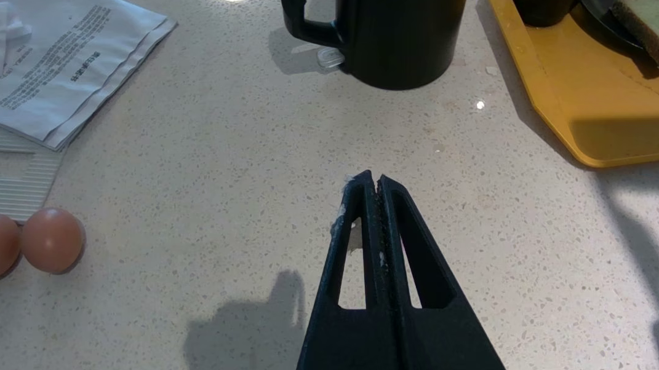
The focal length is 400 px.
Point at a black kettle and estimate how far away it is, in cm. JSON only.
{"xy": [391, 30], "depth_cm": 36.8}
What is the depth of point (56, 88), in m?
0.454
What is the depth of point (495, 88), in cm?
44.0
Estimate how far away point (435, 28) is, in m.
0.368
